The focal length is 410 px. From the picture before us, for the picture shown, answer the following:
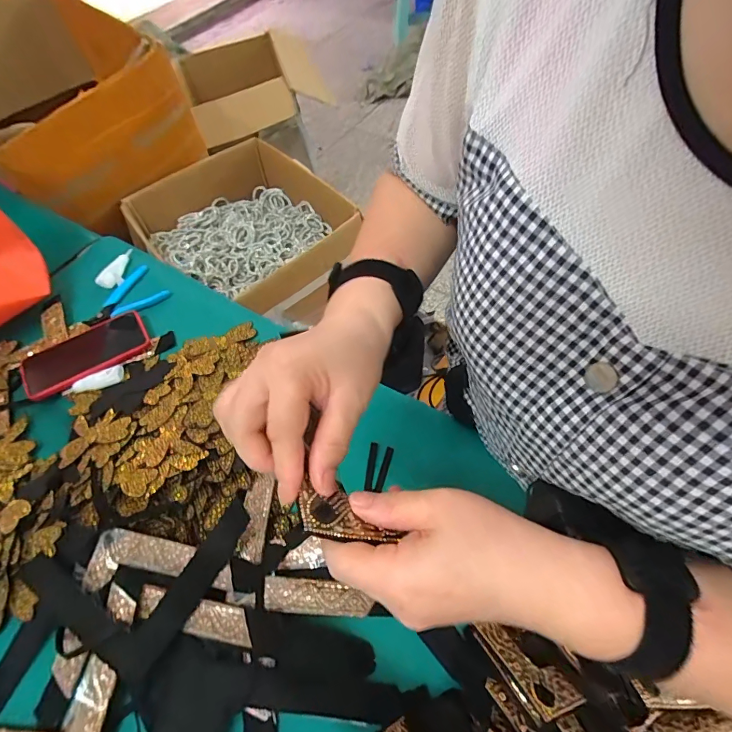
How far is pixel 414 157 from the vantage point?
0.998ft

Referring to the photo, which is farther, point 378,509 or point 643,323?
point 378,509

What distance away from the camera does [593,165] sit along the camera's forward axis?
0.567 feet

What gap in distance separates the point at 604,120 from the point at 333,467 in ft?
0.68

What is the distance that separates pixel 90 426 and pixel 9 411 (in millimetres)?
127

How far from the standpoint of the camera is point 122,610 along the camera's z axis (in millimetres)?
389

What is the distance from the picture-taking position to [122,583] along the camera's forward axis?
0.40m

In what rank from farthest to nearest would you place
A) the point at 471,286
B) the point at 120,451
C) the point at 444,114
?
the point at 120,451
the point at 444,114
the point at 471,286

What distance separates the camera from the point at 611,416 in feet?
0.62

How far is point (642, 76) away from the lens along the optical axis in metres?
0.15

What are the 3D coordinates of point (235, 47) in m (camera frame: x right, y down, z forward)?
(-0.374, -0.913, 1.170)

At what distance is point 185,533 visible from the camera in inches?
16.74

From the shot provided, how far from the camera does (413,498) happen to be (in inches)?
8.92

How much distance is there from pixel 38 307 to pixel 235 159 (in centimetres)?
58.8

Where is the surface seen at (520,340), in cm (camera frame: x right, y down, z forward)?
(8.1, -1.3, 21.4)

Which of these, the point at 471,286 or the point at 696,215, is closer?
the point at 696,215

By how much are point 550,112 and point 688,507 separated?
7.13 inches

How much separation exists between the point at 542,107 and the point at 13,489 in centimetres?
62.8

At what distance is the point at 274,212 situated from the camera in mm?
1014

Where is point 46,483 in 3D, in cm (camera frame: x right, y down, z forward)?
(-36.7, 13.6, 46.9)

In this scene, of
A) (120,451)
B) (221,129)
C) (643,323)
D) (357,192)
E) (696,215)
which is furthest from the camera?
(357,192)

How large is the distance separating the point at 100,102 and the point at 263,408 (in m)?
0.82
